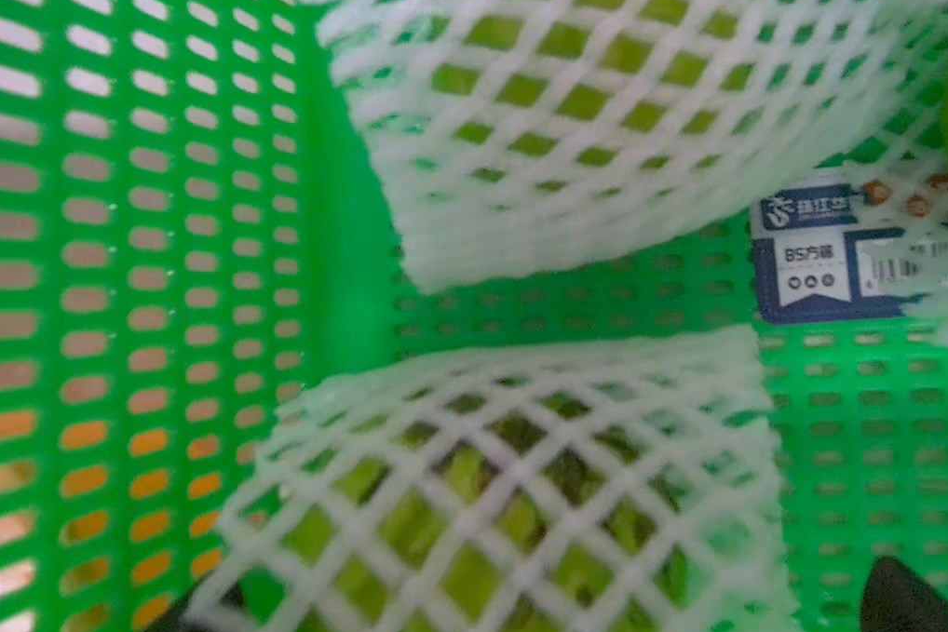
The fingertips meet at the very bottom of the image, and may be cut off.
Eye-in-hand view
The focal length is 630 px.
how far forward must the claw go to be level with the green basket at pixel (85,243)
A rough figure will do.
39 mm

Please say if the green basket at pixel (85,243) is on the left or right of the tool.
left

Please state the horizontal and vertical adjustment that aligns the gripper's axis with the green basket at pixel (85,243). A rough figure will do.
left 84 mm, up 39 mm

